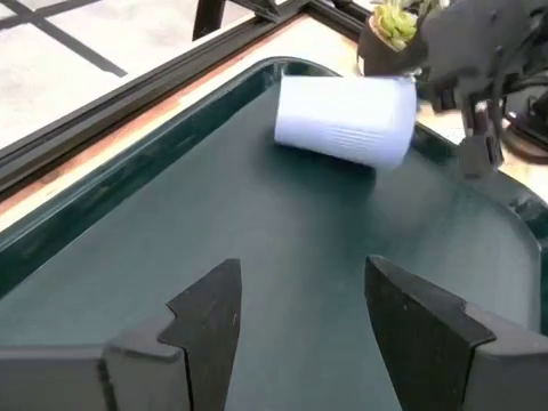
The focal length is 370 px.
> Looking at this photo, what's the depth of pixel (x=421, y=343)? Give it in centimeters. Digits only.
7.4
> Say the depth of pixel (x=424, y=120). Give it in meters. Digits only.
0.442
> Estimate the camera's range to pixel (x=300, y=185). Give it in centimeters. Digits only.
31.8
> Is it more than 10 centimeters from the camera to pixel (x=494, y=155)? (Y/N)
Y.
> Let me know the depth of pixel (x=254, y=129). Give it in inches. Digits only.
13.5
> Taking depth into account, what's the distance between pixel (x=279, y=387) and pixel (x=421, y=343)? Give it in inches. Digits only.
6.3
